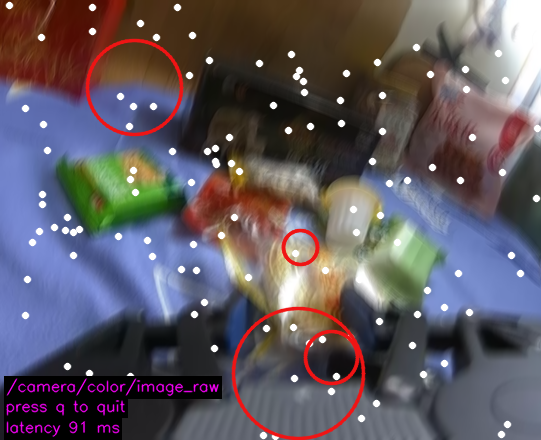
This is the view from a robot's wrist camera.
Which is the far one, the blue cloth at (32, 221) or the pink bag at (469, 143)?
the pink bag
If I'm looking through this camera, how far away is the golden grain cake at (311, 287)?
roughly 5.5 in
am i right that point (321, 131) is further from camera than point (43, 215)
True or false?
true
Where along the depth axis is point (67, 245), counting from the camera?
roughly 5.9 in
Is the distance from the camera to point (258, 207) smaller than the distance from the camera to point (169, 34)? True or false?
true
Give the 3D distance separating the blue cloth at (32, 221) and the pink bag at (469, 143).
roughly 24.2 in
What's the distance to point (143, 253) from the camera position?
roughly 6.7 in
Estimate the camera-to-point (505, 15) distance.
roughly 18.7 in
